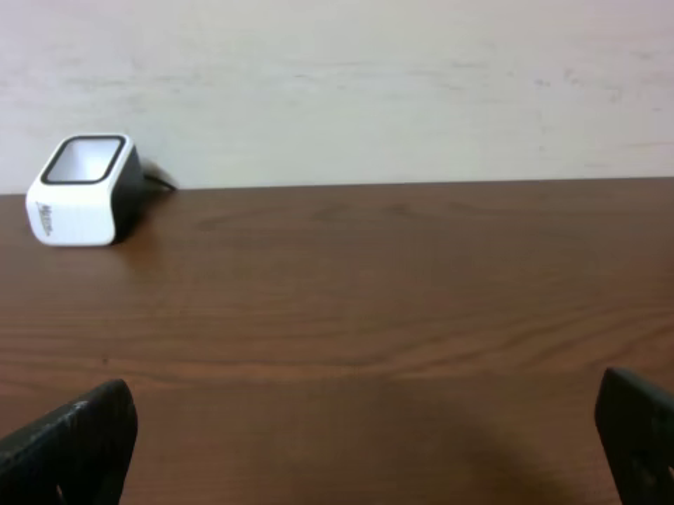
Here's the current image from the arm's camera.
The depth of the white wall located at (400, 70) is 53cm.
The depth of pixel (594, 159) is 58cm.
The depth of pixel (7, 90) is 54cm.
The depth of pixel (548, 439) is 27cm.
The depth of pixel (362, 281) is 41cm.
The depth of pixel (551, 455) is 26cm.
